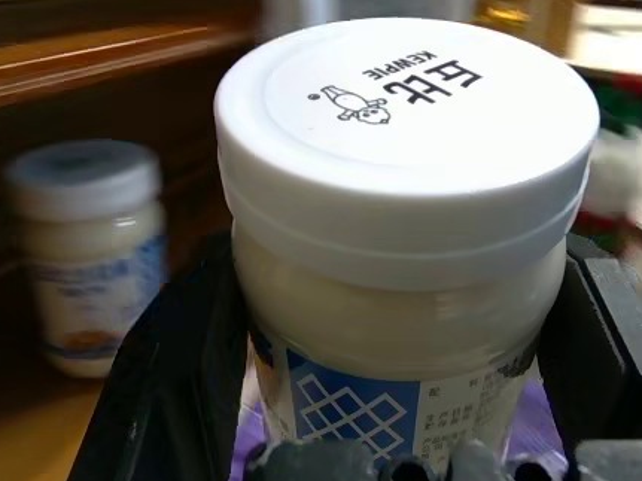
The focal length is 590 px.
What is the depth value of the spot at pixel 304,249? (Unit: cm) 6.8
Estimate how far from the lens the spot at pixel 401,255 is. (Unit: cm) 6.4
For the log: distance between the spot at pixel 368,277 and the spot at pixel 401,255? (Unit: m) 0.005
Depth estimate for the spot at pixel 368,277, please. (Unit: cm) 6.7
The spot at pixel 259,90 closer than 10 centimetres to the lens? Yes.
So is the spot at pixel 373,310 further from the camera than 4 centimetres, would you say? Yes.
